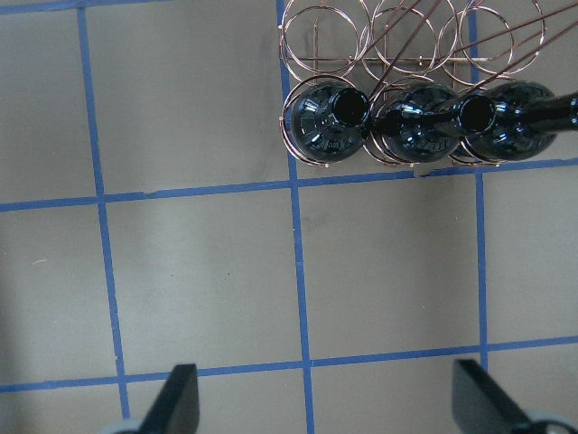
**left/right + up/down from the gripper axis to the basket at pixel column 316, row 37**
Go 18 mm right and 244 mm up.

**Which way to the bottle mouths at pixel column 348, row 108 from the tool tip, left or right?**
Right, no doubt.

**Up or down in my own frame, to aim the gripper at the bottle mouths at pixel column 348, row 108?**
Move up.

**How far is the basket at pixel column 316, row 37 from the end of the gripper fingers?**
My estimate: 447 mm.

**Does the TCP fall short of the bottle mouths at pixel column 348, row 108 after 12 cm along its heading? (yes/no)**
yes

